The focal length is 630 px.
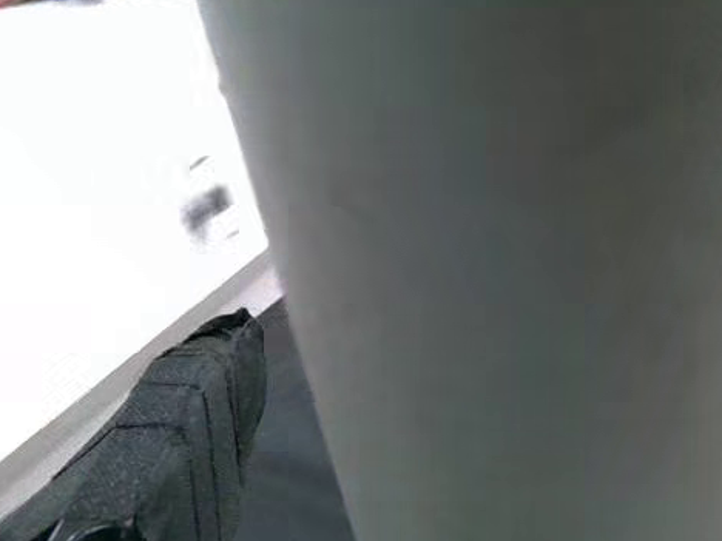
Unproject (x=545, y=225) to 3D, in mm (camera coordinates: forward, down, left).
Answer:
(39, -3, -12)

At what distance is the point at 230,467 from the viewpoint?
81 millimetres

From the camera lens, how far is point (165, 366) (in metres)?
0.083

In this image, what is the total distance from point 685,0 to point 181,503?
0.063 metres

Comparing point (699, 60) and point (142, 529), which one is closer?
point (699, 60)

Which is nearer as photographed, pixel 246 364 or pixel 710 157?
pixel 710 157

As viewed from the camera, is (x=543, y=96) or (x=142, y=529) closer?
(x=543, y=96)

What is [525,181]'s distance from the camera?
0.123 ft

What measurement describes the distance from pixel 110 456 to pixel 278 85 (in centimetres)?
4.5

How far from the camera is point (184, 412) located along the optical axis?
2.81 inches

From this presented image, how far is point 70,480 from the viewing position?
2.54 inches

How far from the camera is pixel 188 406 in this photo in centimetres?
7.3

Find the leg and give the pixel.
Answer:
(542, 281)

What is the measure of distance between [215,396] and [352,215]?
43mm

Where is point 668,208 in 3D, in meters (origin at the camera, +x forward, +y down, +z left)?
(0.038, -0.004, -0.019)

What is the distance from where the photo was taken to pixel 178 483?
6.6 cm

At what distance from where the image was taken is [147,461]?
65 millimetres
